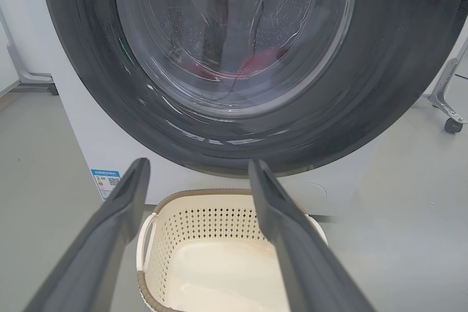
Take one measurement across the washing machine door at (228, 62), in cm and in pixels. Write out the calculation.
Real size ≈ 46.7 cm
Opposite edges: (71, 62), (443, 62)
Size in pixels = 443 − 71 = 372 px
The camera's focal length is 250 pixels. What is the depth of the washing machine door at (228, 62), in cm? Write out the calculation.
Distance = focal length × real size ÷ size in pixels = 250 × 46.7 ÷ 372 = 31.4 cm
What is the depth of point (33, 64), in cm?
112.9
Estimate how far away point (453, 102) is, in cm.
108.4
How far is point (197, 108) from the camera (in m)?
0.41
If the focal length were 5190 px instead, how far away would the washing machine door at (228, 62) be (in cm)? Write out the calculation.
Distance = focal length × real size ÷ size in pixels = 5190 × 46.7 ÷ 372 = 651.5 cm
